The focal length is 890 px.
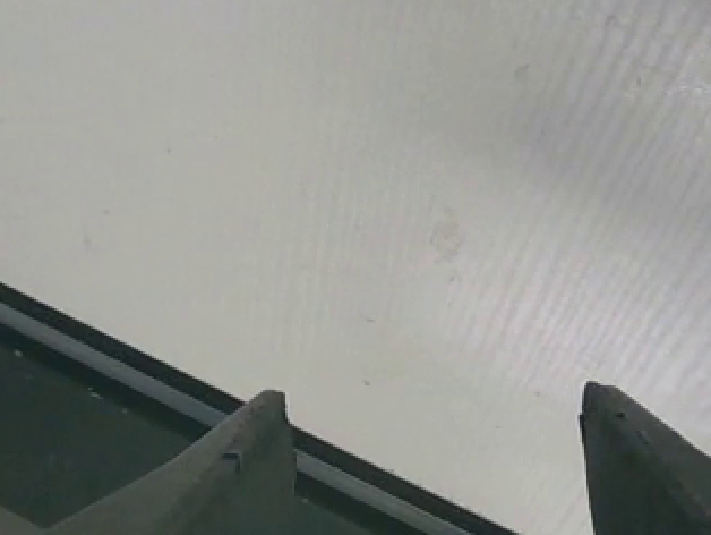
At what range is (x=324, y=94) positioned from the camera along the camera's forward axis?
0.827ft

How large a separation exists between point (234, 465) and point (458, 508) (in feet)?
0.78

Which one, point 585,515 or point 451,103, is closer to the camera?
point 451,103

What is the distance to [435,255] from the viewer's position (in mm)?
267

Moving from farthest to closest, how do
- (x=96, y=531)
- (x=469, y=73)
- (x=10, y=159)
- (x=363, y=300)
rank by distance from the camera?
(x=10, y=159)
(x=363, y=300)
(x=469, y=73)
(x=96, y=531)

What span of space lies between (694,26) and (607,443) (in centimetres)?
11.6

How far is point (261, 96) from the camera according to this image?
0.26 meters

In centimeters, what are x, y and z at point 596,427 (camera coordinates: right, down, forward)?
(3.7, 2.5, 13.3)

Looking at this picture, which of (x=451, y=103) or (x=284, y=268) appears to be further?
(x=284, y=268)

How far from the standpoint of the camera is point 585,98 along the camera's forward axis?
21.8 centimetres

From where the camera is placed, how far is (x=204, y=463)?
10.9 centimetres

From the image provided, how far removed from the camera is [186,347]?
0.34 m

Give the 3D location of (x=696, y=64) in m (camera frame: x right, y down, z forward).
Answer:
(0.080, -0.048, 0.202)

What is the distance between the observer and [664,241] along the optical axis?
0.755 feet

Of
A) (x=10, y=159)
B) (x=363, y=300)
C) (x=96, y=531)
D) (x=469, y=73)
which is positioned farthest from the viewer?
(x=10, y=159)

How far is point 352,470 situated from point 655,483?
0.844 feet

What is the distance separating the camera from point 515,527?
321 mm

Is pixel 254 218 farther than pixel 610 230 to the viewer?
Yes

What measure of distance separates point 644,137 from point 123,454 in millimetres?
278

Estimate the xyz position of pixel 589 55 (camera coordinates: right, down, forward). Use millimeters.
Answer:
(57, -52, 212)

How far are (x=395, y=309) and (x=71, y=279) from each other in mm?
137

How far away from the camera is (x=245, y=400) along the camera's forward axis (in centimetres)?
34.7

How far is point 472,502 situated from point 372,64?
16.9 centimetres
